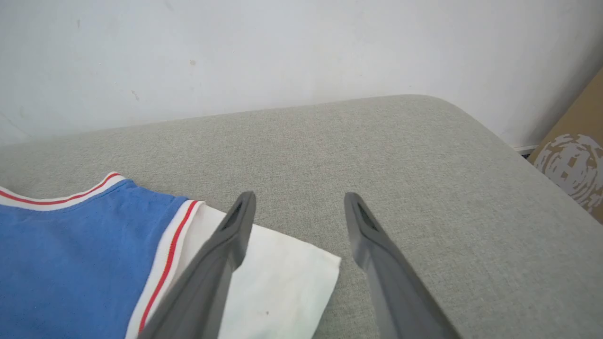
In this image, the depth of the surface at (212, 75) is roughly 431 millimeters.
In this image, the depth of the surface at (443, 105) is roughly 353 millimeters.
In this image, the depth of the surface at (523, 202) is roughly 203 millimeters.
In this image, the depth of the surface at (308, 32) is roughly 406 millimeters.
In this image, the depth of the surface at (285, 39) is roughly 409 millimeters.
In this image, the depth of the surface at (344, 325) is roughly 136 millimeters.
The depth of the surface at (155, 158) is 264 millimeters.
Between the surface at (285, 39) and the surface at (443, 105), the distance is 277 millimeters.
